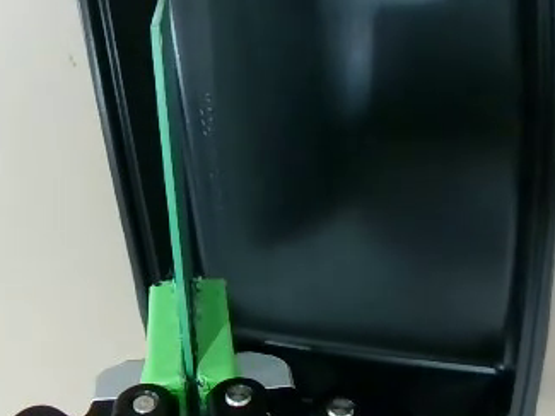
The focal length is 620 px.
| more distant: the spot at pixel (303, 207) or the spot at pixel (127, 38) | the spot at pixel (303, 207) |
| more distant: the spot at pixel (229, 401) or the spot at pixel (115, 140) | the spot at pixel (115, 140) |
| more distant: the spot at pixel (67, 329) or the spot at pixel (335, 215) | the spot at pixel (67, 329) |
